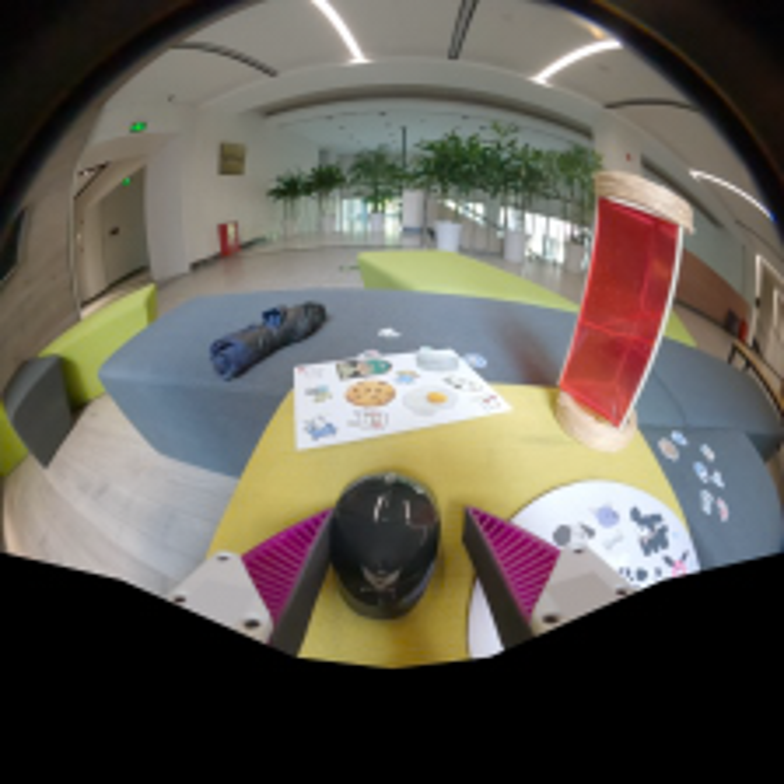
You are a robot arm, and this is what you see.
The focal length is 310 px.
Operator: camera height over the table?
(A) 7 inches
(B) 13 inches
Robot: A
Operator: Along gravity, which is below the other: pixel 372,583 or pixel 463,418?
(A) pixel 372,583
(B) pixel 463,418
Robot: B
